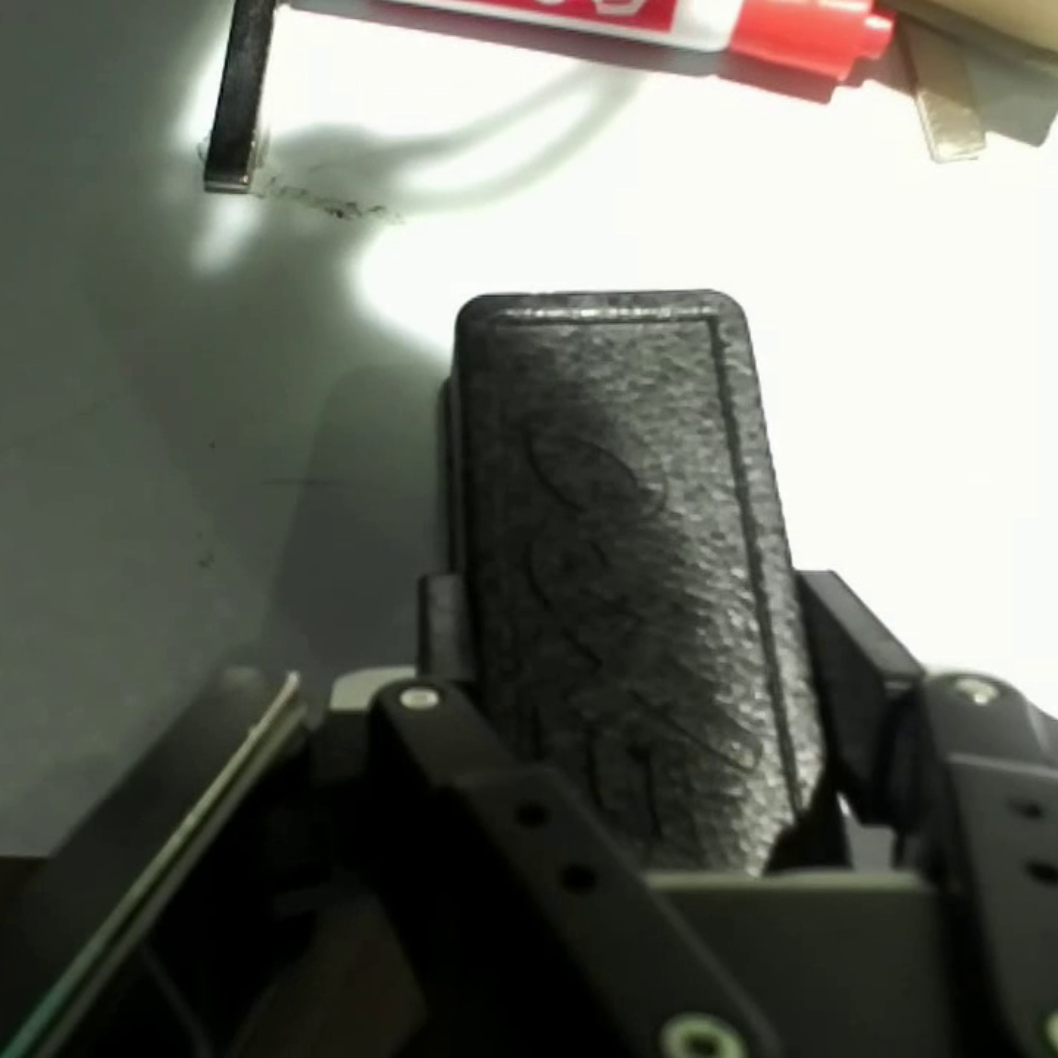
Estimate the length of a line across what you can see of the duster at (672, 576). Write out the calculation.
Actual size ≈ 4.7 cm
Opposite edges: (468, 609), (787, 558)
Apparent size = √((787 − 468)² + (609 − 558)²) = 323 px
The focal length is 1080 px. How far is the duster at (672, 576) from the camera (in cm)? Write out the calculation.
Distance = focal length × actual size / apparent size = 1080 × 4.7 / 323 = 15.7 cm
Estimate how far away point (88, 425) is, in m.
0.22
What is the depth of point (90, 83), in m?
0.23
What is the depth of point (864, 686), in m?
0.14
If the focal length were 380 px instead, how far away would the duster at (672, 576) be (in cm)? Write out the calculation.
Distance = focal length × actual size / apparent size = 380 × 4.7 / 323 = 5.5 cm
